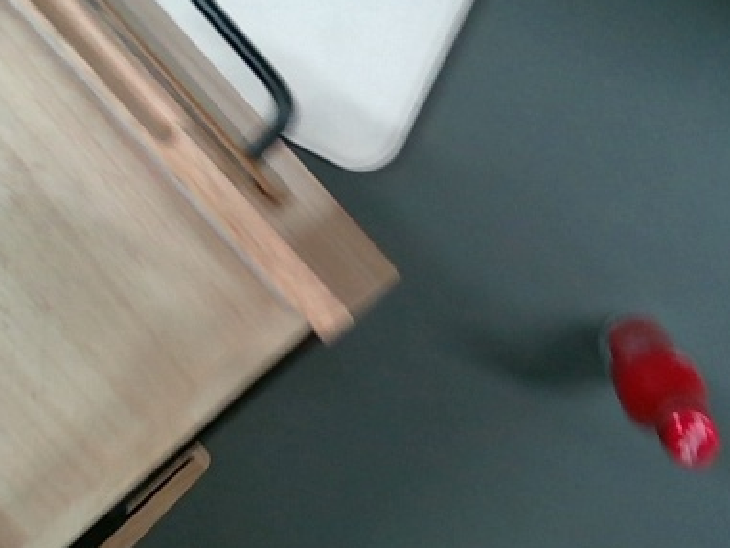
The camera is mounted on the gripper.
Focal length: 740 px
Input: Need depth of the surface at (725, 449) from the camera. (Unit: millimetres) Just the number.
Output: 558
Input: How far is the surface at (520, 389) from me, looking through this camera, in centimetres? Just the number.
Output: 57.8
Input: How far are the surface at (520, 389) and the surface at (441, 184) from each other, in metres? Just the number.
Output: 0.173
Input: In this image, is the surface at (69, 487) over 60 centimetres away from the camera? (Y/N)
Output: N
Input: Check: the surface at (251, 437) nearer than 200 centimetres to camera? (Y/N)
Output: Y
